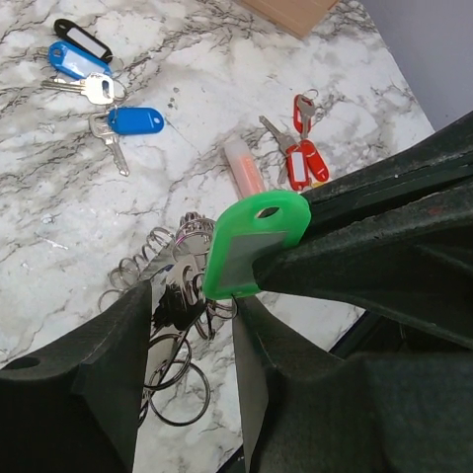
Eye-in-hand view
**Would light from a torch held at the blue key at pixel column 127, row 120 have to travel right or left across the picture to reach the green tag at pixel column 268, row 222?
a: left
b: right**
b

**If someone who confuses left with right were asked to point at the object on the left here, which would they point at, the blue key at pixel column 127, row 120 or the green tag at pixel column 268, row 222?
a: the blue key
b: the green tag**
b

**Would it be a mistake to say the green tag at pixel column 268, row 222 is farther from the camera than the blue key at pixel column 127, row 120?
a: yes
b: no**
a

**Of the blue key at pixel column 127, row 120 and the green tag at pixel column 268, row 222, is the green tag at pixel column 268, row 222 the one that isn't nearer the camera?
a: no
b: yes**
a

